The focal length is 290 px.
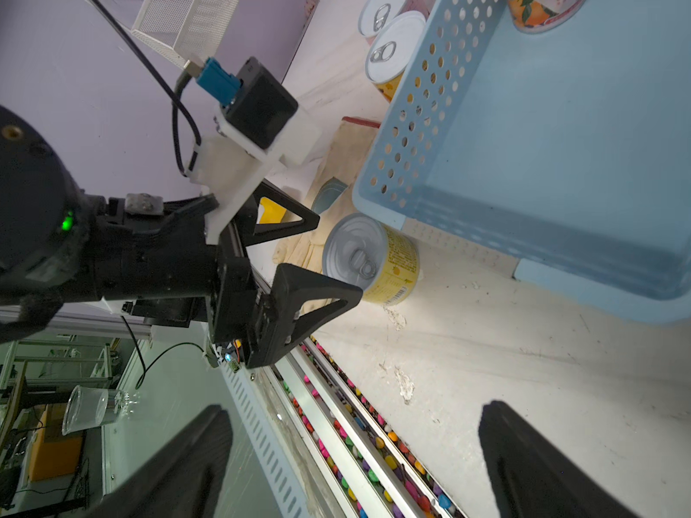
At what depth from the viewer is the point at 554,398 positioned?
196 mm

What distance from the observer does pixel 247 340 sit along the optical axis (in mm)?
193

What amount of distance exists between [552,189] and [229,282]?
0.799 ft

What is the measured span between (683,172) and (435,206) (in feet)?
0.542

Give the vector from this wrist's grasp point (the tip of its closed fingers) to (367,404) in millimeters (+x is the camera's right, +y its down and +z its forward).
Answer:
(21, 94, 214)

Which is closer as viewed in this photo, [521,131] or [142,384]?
[521,131]

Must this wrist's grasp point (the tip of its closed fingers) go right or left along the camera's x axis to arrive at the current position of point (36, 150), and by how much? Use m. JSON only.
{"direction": "left", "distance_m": 0.105}

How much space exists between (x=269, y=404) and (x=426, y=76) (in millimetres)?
387

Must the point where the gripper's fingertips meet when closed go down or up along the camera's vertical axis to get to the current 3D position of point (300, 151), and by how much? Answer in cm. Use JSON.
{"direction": "up", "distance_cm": 10.7}

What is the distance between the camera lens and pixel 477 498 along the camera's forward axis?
212 millimetres

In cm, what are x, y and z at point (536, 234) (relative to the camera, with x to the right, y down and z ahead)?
(15.0, -1.8, 22.4)

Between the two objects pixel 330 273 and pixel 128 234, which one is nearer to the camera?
pixel 128 234

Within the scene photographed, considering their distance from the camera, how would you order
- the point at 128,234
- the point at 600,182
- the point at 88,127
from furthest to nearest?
1. the point at 88,127
2. the point at 600,182
3. the point at 128,234

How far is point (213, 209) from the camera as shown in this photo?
0.587ft

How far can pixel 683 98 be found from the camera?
0.604 feet

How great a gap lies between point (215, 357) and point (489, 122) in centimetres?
49.9

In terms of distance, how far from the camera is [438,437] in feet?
0.783

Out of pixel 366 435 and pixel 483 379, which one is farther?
pixel 366 435

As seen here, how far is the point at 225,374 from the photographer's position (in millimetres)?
461

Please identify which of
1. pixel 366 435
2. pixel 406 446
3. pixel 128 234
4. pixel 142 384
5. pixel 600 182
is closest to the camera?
pixel 128 234

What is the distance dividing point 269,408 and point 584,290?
36.0 centimetres

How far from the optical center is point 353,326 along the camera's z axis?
0.323m

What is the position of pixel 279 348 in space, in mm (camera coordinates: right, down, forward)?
(-41, 53, 187)

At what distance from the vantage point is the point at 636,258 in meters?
0.183

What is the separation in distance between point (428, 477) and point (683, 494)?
16.1 centimetres

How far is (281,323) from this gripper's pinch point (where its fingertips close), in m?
0.086

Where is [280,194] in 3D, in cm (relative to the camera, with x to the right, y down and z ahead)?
(-5.6, -5.2, 25.3)
